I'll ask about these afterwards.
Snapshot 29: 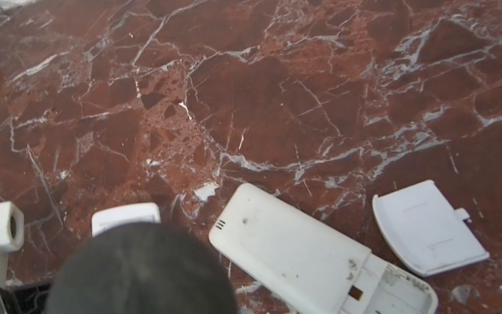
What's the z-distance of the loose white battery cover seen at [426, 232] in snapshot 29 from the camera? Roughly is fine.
From where the picture was taken, the loose white battery cover seen at [426, 232] in snapshot 29 is about 254 millimetres away.

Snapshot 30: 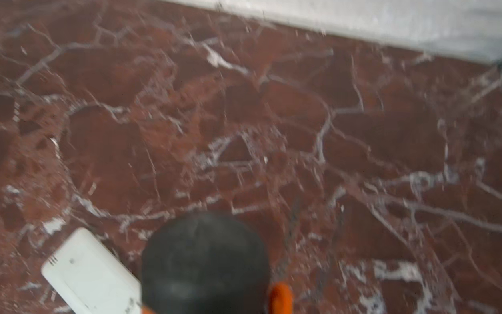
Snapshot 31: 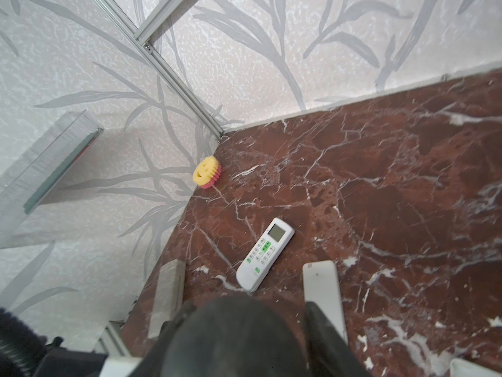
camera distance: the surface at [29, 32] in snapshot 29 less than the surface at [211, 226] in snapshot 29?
no

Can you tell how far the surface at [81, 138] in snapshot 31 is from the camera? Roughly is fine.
The surface at [81, 138] in snapshot 31 sits 488 millimetres from the camera.

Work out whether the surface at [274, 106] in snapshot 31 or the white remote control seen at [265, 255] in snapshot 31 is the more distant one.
Of the two, the surface at [274, 106] in snapshot 31 and the white remote control seen at [265, 255] in snapshot 31, the farther is the surface at [274, 106] in snapshot 31.

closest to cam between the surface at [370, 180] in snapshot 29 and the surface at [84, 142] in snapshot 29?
Comparing how far the surface at [370, 180] in snapshot 29 and the surface at [84, 142] in snapshot 29 are from the camera, the nearer is the surface at [370, 180] in snapshot 29.

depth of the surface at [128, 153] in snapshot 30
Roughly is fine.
The photo places the surface at [128, 153] in snapshot 30 at a depth of 312 millimetres.

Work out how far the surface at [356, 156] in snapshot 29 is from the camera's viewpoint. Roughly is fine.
Looking through the camera, the surface at [356, 156] in snapshot 29 is about 289 millimetres away.

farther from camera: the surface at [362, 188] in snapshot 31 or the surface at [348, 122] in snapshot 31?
Of the surface at [362, 188] in snapshot 31 and the surface at [348, 122] in snapshot 31, the more distant from the viewpoint is the surface at [348, 122] in snapshot 31.

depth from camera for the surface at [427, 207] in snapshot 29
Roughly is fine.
The surface at [427, 207] in snapshot 29 appears at a camera distance of 261 millimetres.

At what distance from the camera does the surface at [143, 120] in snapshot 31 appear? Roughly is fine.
The estimated depth of the surface at [143, 120] in snapshot 31 from the camera is 703 millimetres.

